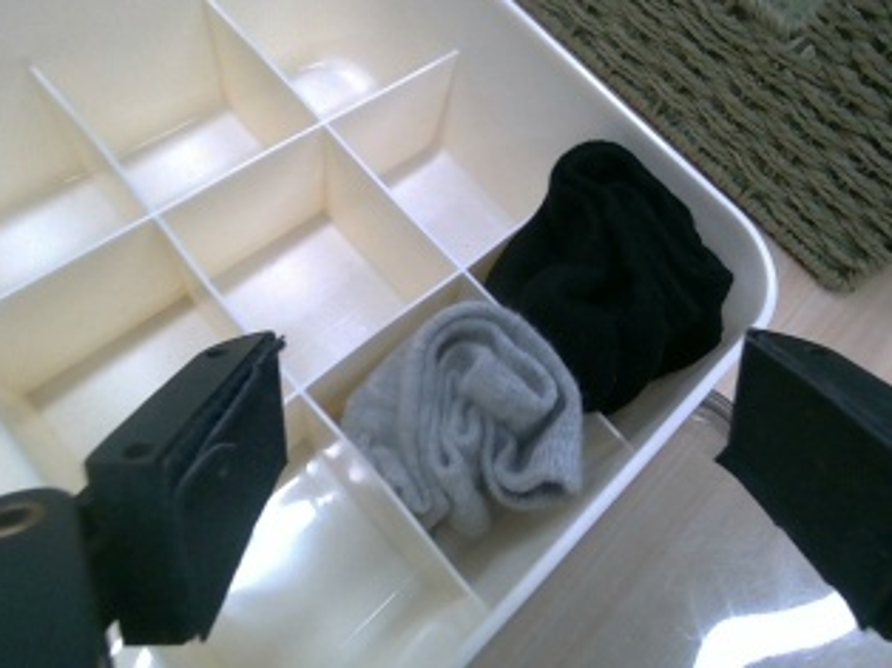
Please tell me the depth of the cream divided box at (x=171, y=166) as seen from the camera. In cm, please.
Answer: 22.3 centimeters
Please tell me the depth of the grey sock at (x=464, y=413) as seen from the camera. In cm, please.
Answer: 14.7 centimeters
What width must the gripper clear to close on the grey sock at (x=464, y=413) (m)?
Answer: 0.050 meters
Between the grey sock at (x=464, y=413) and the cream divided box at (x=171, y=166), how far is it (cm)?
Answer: 15.2 centimeters
